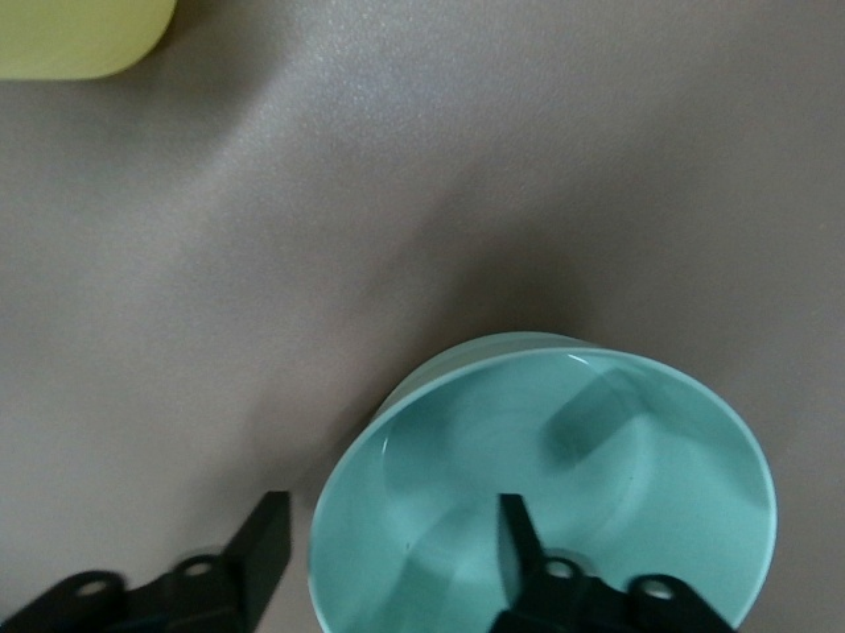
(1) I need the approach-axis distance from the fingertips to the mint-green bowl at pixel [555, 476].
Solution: 1.1 cm
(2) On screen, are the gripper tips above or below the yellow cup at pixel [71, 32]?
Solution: Below
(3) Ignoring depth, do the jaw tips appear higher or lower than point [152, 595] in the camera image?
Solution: Higher
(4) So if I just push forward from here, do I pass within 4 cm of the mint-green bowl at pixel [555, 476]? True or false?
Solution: False
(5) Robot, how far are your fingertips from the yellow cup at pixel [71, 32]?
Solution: 14.6 cm
